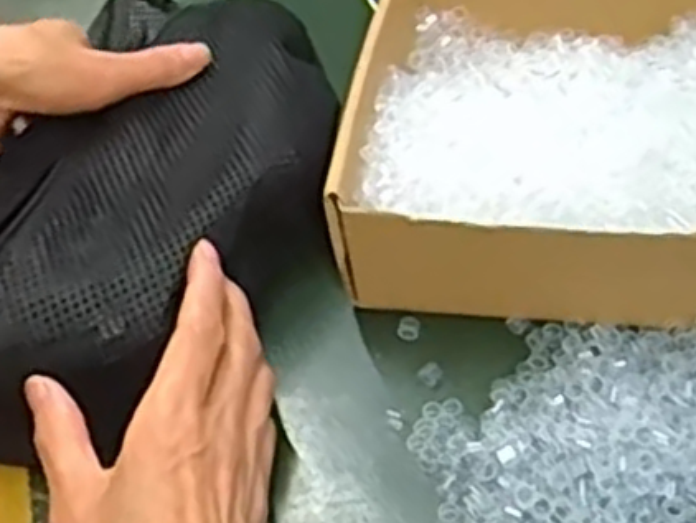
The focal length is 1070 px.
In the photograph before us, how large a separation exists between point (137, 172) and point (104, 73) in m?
0.054

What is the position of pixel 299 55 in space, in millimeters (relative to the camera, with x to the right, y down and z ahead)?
(-25, -104, 538)

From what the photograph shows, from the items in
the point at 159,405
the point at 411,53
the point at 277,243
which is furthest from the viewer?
the point at 411,53

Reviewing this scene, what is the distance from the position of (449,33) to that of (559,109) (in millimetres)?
138

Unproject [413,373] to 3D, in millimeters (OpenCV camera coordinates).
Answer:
(28, 49, 466)

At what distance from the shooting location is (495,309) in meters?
0.473

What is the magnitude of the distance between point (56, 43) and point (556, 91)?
0.224m

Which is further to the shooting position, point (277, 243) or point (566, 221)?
point (277, 243)

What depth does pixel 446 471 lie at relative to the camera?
0.427 m

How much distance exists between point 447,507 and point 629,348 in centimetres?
10.5

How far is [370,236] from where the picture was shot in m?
0.456

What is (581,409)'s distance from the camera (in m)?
0.427

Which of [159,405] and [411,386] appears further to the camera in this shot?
[411,386]

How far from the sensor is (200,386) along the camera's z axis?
0.397 meters

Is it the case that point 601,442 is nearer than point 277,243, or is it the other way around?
point 601,442

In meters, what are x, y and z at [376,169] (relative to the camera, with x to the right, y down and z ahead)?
(0.013, -0.041, 0.477)

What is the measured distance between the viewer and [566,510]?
40.3cm

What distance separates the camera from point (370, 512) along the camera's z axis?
0.425 m

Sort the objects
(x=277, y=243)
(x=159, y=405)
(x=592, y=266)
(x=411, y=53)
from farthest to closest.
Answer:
(x=411, y=53), (x=277, y=243), (x=592, y=266), (x=159, y=405)

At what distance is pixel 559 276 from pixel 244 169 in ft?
0.476

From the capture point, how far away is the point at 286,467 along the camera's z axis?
1.466 feet

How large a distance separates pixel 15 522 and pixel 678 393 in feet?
0.892

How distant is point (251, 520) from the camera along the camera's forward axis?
15.74 inches
